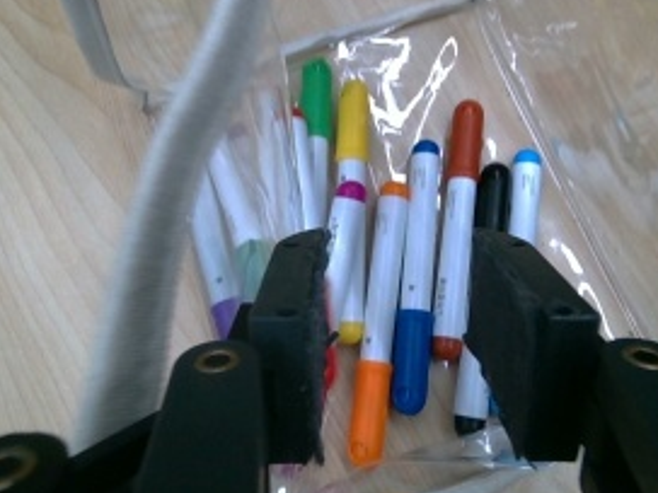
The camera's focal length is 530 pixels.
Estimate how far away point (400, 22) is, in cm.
30.1
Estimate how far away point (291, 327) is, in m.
0.07
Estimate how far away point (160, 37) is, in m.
0.29
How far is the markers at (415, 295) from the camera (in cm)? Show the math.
Real size ~ 13.2 cm
Endpoints: (407, 414), (427, 142)
Apparent size = sqrt((427 - 407)**2 + (414 - 142)**2) = 273 px
Distance = focal length * real size / apparent size = 530 * 13.2 / 273 = 25.6 cm
